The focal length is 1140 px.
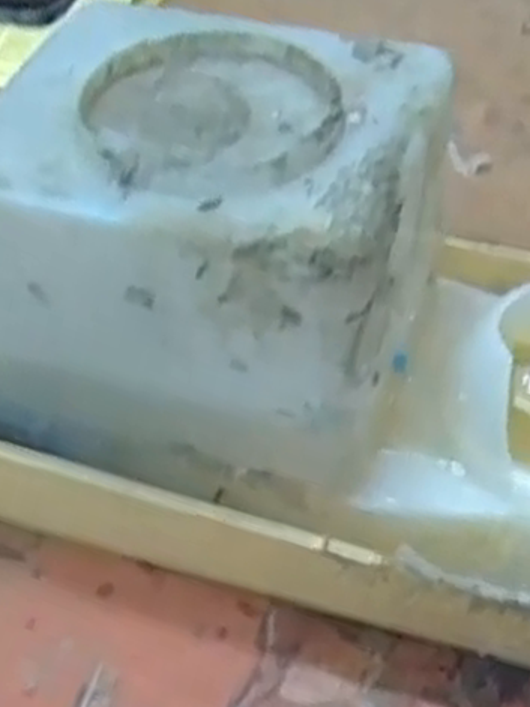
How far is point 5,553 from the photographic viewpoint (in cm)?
34.1

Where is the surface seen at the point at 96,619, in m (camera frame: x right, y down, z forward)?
(-0.049, 0.077, 0.326)

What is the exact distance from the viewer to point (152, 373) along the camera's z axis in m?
0.299

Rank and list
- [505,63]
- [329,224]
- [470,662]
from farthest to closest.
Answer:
1. [505,63]
2. [470,662]
3. [329,224]

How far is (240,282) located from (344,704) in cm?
12.2

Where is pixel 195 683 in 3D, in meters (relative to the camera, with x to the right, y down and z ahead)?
(-0.019, 0.092, 0.312)

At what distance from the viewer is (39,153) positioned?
0.946ft

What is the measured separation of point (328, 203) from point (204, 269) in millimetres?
33

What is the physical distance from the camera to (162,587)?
1.093 feet

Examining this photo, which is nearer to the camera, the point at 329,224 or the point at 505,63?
the point at 329,224

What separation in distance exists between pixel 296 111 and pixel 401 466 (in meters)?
0.098

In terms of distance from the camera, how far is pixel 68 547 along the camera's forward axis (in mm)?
341

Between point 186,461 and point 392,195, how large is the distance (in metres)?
0.094

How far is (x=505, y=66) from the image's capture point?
1.763ft

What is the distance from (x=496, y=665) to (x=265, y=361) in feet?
0.358

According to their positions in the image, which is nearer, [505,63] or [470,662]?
[470,662]

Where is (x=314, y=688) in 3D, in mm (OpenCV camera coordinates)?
(14, 93, 309)

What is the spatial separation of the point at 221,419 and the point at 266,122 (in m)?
0.078

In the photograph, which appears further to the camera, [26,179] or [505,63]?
[505,63]

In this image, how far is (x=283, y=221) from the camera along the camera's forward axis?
265mm

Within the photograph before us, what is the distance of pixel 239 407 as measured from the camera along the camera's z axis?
0.976ft

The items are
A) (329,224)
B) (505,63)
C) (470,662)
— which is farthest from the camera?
(505,63)

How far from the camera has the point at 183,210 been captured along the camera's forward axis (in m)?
0.271
